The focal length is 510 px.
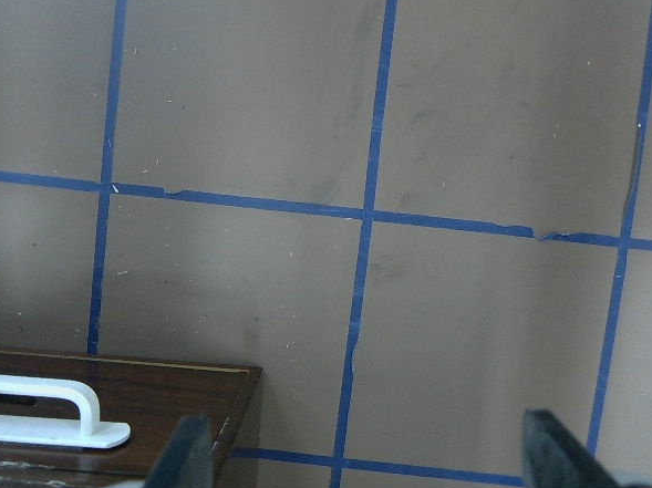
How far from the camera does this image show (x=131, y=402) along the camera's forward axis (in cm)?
39.1

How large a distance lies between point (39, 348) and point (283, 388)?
236 millimetres

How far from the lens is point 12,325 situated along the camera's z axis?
19.15 inches

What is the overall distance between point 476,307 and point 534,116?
0.594ft

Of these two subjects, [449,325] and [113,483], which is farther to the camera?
[449,325]

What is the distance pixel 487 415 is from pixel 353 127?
29.8 cm

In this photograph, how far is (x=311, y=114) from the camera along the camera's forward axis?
466mm

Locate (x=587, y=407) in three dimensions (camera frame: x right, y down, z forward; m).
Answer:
(0.247, 0.155, 0.487)

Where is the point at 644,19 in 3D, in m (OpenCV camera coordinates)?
(0.284, -0.201, 0.454)

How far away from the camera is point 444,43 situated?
0.458 meters

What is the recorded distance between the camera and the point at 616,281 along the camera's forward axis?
0.476m

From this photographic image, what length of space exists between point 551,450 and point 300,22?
1.387 ft

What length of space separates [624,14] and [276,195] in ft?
1.151

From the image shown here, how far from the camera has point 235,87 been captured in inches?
18.28

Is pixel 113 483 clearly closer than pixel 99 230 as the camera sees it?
Yes

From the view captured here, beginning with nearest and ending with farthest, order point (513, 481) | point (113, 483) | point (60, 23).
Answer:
point (113, 483) → point (60, 23) → point (513, 481)

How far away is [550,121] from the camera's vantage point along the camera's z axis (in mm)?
464

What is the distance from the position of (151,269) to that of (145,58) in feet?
0.634

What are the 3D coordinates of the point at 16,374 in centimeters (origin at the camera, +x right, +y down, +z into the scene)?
(-26.2, 11.0, 43.3)

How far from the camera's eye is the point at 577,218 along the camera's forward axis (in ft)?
1.546

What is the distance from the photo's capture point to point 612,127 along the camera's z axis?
18.25 inches

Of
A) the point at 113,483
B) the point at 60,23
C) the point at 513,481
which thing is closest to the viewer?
the point at 113,483

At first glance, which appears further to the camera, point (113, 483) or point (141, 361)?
point (141, 361)
